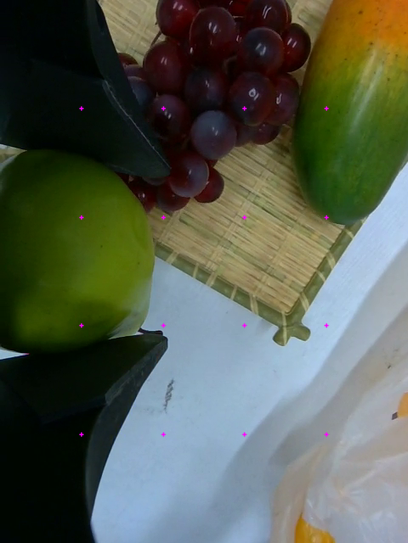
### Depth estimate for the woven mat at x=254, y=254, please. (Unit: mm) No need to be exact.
Approximately 217 millimeters.

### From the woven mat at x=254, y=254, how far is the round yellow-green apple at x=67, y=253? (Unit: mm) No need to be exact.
roughly 145 millimeters

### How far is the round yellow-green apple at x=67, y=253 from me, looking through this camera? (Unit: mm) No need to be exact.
92 millimeters.

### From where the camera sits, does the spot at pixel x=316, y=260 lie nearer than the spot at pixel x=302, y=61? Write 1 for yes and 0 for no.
0

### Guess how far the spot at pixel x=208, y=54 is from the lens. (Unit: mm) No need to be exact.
That's 135 millimeters.

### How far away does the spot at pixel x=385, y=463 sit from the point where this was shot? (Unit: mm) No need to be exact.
Roughly 211 millimeters from the viewpoint.

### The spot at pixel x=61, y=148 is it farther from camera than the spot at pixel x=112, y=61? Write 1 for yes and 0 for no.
1

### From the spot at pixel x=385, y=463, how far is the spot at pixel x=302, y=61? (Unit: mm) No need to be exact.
243 millimeters

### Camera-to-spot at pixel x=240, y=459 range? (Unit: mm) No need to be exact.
Its depth is about 266 millimeters.

